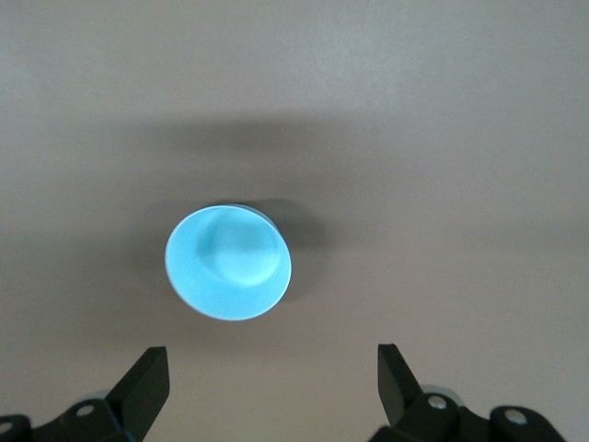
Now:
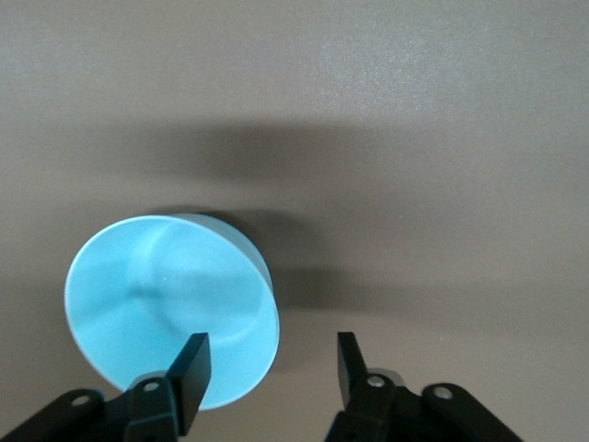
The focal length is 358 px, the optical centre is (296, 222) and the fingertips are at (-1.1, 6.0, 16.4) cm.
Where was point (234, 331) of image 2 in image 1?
[261, 274]
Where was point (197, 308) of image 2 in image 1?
[238, 262]
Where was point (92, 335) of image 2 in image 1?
[182, 285]
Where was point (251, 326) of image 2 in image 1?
[272, 270]
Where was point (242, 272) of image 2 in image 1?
[266, 235]
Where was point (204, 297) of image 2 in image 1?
[243, 254]
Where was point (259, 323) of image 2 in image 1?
[277, 268]
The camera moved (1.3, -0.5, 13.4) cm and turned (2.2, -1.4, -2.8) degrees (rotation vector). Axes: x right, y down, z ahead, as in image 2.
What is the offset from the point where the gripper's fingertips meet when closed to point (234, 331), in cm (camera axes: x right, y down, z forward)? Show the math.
Same point in image 1: (261, 274)
Lens distortion: small
Corrected for the turn = (261, 274) rotated by (-2.2, 1.4, 2.8) degrees = (267, 286)
Parallax in y = 286 - 331 = -45 px
Pixels from centre = 286 - 222 = 64 px
Depth = (focal length * move down - pixels from centre * move ahead) / parallax = (358 * (-0.5) - 64 * 13.4) / (-45) = (-179 - 857.6) / (-45) = -1036.6 / (-45) = 23.0 cm
Right of the camera = (x - centre x) * depth / focal length = (234 - 296) * 23.0 / 358 = -4.0 cm
Down from the camera = (y - centre y) * depth / focal length = (331 - 222) * 23.0 / 358 = 7.0 cm
From the fingertips = (right, down, depth) - fingertips = (-4.0, 7.0, 23.0) - (-1.1, 6.0, 16.4) = (-2.9, 1.0, 6.6) cm
Is that point where the fingertips would close? no
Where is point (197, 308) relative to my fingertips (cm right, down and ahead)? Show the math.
Same point in image 1: (238, 262)
Lens distortion: small
Corrected for the turn = (238, 262) rotated by (-2.2, 1.4, 2.8) degrees = (244, 273)
Parallax in x = 244 - 197 = 47 px
Pixels from centre = 244 - 296 = -52 px
Depth = (focal length * move right - pixels from centre * move ahead) / parallax = (358 * 1.3 - (-52) * 13.4) / 47 = (465.4 - (-696.8)) / 47 = 1162.2 / 47 = 24.7 cm
Right of the camera = (x - centre x) * depth / focal length = (197 - 296) * 24.7 / 358 = -6.8 cm
Down from the camera = (y - centre y) * depth / focal length = (308 - 222) * 24.7 / 358 = 5.9 cm
From the fingertips = (right, down, depth) - fingertips = (-6.8, 5.9, 24.7) - (-1.1, 6.0, 16.4) = (-5.7, -0.1, 8.3) cm
Is that point where the fingertips would close? no
